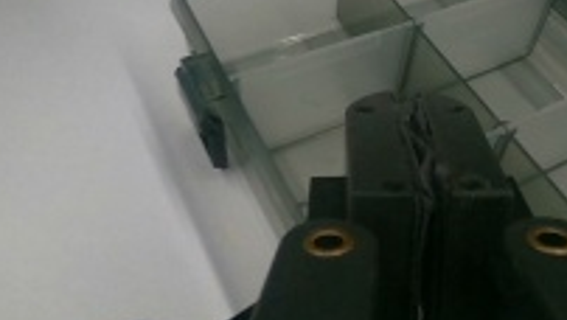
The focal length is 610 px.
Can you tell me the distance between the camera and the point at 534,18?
0.218 m

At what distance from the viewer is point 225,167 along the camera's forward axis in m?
0.203

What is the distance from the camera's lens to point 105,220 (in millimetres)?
200

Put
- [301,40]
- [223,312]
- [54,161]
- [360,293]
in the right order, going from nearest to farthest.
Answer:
[360,293] → [223,312] → [54,161] → [301,40]

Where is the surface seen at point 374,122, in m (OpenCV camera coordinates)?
(0.014, -0.006, 0.092)

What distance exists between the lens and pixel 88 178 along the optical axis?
0.686 feet

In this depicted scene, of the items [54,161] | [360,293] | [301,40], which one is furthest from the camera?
[301,40]

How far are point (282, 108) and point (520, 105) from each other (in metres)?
0.096

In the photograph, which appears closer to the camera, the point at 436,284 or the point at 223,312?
the point at 436,284

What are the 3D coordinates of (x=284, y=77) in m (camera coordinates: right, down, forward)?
(0.001, -0.025, 0.184)

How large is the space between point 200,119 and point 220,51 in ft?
0.172

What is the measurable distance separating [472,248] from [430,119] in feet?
0.080

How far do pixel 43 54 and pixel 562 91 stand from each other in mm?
201

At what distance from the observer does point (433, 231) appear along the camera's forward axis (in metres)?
0.078

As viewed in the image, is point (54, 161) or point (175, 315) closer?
point (175, 315)

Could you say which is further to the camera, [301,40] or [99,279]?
[301,40]

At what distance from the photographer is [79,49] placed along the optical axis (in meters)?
0.244

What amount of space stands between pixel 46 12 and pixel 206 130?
0.112m

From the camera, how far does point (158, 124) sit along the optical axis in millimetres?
222

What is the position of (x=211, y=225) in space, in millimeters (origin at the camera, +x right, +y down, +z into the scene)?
(-22, 20, 198)

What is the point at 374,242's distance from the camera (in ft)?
0.225

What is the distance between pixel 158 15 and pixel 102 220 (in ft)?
0.314

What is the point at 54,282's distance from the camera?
189mm
